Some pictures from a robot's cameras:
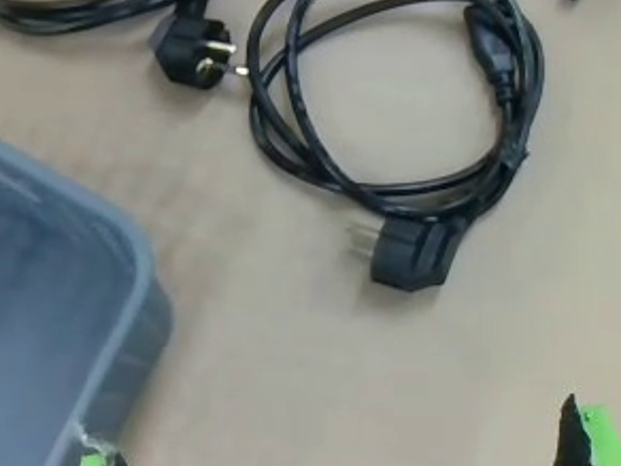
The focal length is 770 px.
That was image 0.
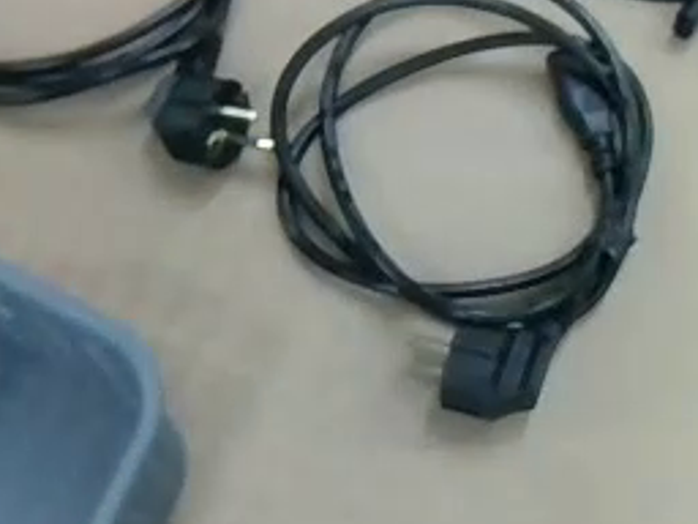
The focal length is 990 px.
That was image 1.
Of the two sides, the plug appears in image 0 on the left.
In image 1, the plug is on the right.
